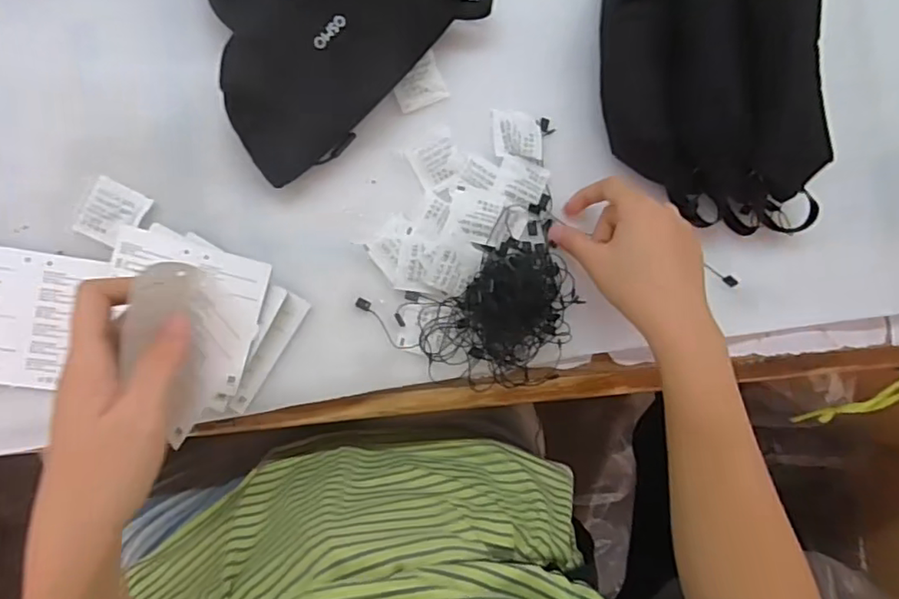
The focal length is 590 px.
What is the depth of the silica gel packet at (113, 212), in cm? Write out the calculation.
Opposite edges: (83, 197), (140, 226)
Real size ≈ 4.3 cm
Size in the image = sqrt((140 - 83)^2 + (226 - 197)^2) = 64 px
Depth = focal length * real size / size in the image = 590 * 4.3 / 64 = 39.6 cm
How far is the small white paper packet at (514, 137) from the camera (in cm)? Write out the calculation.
Opposite edges: (517, 111), (517, 157)
Real size ≈ 3.6 cm
Size in the image = 157 - 111 = 46 px
Depth = focal length * real size / size in the image = 590 * 3.6 / 46 = 46.2 cm
